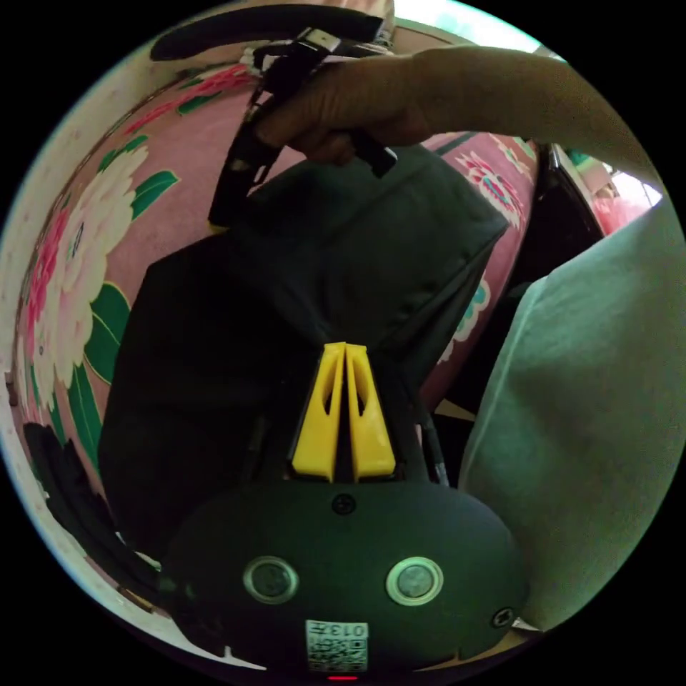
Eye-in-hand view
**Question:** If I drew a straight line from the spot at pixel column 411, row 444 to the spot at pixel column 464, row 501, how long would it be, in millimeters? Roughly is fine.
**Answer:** Close to 28 millimetres.

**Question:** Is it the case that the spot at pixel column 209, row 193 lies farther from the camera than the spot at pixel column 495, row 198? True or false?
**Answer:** false

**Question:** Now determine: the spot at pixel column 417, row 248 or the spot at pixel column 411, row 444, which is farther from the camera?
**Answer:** the spot at pixel column 417, row 248

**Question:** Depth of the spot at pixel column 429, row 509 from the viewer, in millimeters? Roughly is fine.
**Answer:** Approximately 42 millimetres.

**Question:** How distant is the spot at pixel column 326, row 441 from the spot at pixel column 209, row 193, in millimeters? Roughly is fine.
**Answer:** About 332 millimetres, straight-line.

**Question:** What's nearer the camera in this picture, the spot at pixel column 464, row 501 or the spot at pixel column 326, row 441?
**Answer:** The closer one is the spot at pixel column 464, row 501.

